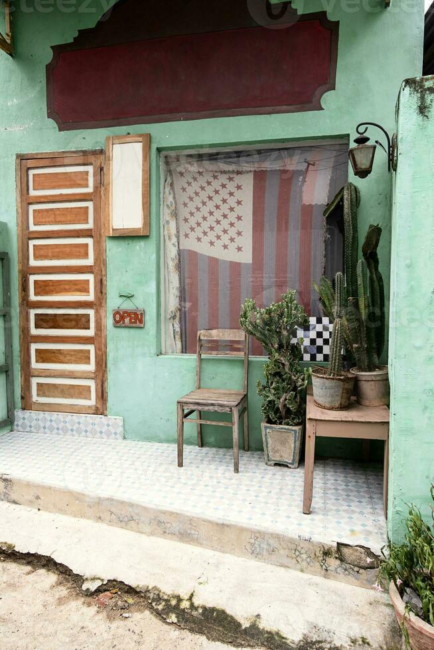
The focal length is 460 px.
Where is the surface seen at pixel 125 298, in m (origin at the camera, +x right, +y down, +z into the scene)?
(-0.85, -0.24, 4.30)

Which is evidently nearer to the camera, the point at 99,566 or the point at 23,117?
the point at 99,566

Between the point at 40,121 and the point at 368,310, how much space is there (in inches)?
139

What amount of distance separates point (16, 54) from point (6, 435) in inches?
146

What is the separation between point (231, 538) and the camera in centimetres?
279

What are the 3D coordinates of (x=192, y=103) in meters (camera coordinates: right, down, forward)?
(-0.21, -1.94, 4.05)

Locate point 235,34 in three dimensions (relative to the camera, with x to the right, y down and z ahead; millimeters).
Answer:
(155, -2466, 3920)

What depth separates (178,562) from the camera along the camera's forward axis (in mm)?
2711

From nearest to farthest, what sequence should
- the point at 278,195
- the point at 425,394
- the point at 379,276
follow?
1. the point at 425,394
2. the point at 379,276
3. the point at 278,195

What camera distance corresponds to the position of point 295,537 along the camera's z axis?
2.63 meters

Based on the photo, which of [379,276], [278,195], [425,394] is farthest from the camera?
[278,195]

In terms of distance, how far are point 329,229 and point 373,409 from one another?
5.48ft

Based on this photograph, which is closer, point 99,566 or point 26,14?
point 99,566

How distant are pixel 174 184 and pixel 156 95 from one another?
77 centimetres

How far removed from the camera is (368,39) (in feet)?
12.1

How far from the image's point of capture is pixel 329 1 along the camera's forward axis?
3.72 metres

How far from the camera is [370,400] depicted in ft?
10.2

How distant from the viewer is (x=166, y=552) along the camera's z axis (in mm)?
2820

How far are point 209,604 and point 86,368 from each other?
2.65 metres

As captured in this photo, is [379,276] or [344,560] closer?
[344,560]

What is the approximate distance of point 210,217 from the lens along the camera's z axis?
13.9 ft

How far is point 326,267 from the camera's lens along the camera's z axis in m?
4.01

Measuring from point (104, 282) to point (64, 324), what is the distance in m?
0.60
